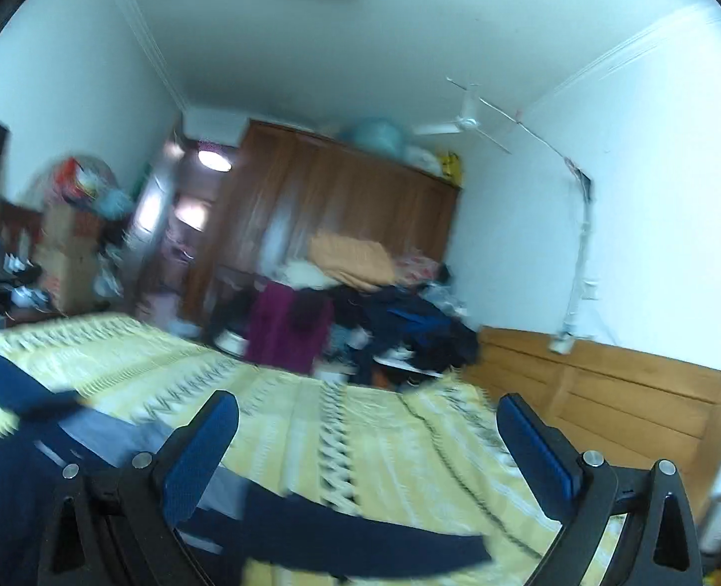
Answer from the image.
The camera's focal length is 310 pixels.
How far away from the viewer does the point at (396, 350) sit? Measure in m. Answer in JSON. -> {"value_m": 1.61}
The point at (396, 350) and the point at (394, 256): distance? Measure in m. Answer in JSON. -> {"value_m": 0.92}
How far would I have to move to get from the point at (431, 203) to the point at (371, 249) in a straight line? Measure in m. Answer in JSON. -> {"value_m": 0.74}
Check if the point at (478, 373) is closer to camera than the point at (532, 313). Answer in JSON. -> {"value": false}
Please verify whether the lens is less than 1 meter from the point at (394, 256). Answer in JSON. -> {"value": false}
